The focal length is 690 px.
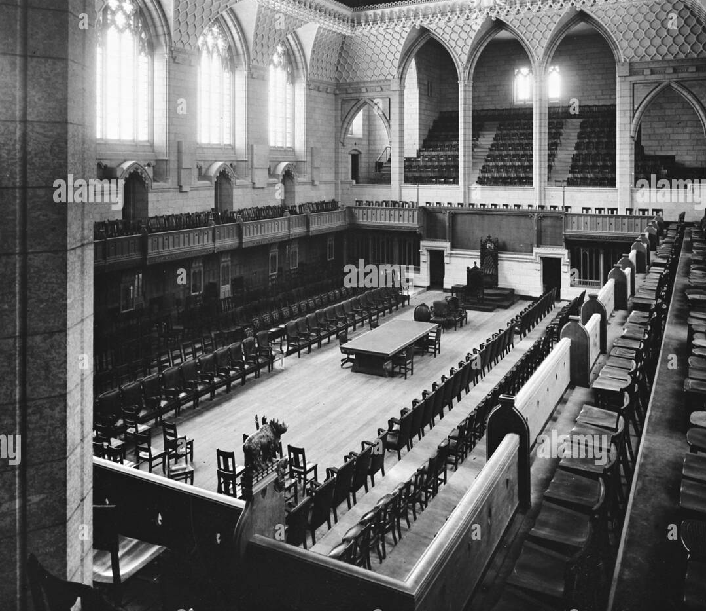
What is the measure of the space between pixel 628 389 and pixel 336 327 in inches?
471

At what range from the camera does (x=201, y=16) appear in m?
20.3

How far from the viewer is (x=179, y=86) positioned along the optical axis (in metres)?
20.1

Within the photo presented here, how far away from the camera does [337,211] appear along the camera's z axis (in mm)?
26568

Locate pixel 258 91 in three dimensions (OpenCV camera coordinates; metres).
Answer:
(-3.20, -7.24, 23.55)

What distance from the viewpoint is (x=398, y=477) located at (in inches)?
397

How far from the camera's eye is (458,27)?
25655 millimetres

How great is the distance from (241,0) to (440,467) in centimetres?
1769

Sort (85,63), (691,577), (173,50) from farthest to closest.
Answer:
(173,50) > (85,63) > (691,577)

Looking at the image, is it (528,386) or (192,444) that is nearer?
(528,386)

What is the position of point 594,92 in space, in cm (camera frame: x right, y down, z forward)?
(1028, -905, 2907)

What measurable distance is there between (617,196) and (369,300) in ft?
32.5

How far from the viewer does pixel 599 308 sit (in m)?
10.8

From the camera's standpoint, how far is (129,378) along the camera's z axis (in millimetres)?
14682

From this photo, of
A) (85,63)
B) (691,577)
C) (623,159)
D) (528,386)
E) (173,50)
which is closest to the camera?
(691,577)

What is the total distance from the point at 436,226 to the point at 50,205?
2308 cm

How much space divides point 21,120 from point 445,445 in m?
6.43

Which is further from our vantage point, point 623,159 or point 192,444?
point 623,159

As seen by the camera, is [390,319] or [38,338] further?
[390,319]

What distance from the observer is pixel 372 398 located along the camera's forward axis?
45.9 ft

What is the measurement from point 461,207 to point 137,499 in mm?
21784

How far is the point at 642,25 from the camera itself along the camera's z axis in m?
22.7

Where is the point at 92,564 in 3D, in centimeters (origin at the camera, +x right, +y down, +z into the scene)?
(-193, 192, 519)
